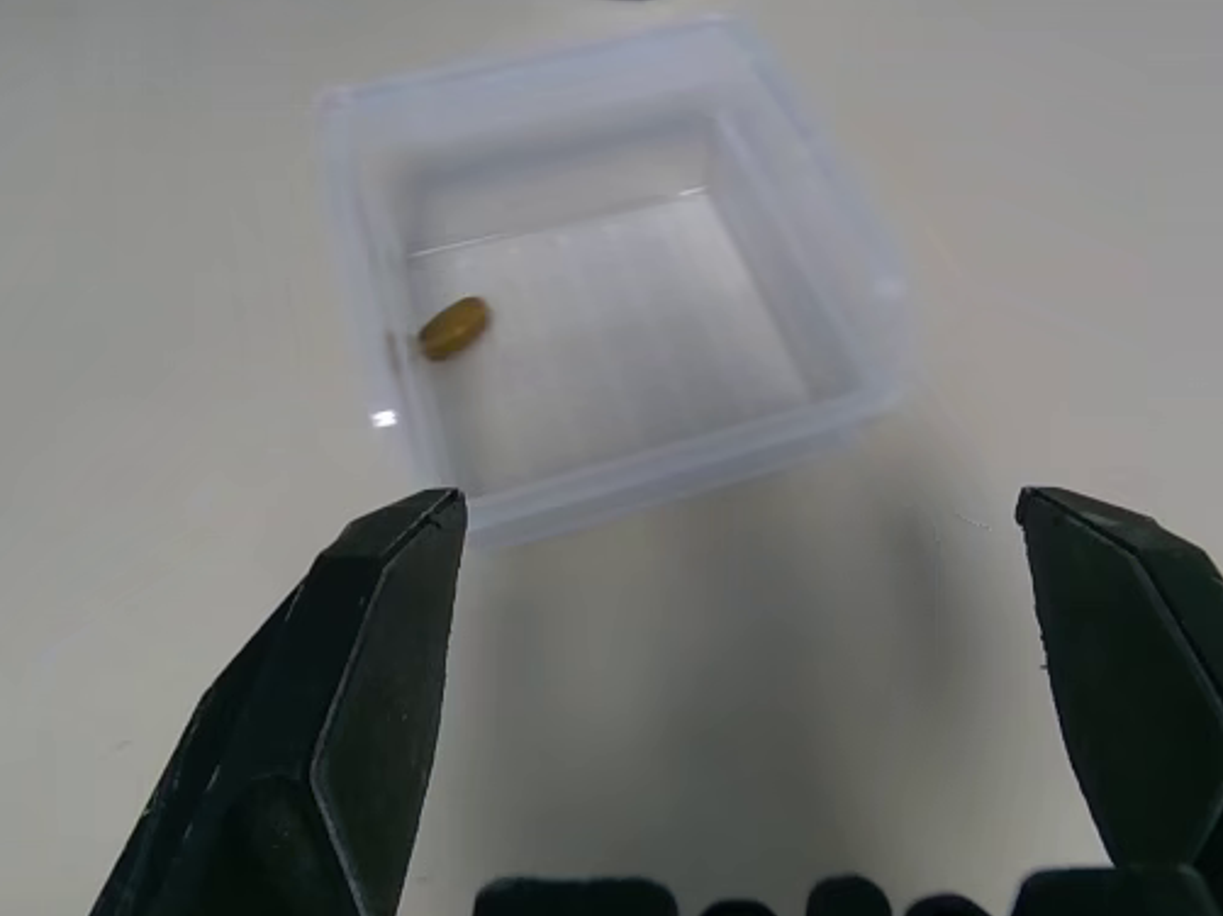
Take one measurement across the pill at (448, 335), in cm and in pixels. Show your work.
Real span: about 1.9 cm
Endpoints: (426, 358), (483, 301)
Span in pixels = sqrt((483 - 426)^2 + (358 - 301)^2) = 81 px
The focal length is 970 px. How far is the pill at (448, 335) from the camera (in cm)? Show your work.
Distance = focal length * real span / span in pixels = 970 * 1.9 / 81 = 22.8 cm
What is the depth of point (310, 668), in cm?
8.4
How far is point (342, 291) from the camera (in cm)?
23.9
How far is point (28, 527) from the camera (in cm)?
20.0
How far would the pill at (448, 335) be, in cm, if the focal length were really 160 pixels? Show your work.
Distance = focal length * real span / span in pixels = 160 * 1.9 / 81 = 3.8 cm
